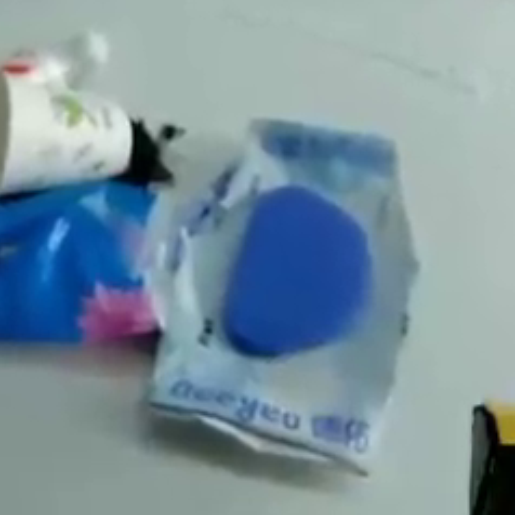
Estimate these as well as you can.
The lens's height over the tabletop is 19.9cm.
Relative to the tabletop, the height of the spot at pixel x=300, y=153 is 1.8cm.
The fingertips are 6.9cm off the tabletop.
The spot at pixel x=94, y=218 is 3.9cm above the tabletop.
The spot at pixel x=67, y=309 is 2.4cm above the tabletop.
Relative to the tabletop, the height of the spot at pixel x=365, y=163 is 2.2cm.
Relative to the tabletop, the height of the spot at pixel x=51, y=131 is 6.3cm.
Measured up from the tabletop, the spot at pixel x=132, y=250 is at 3.4cm.
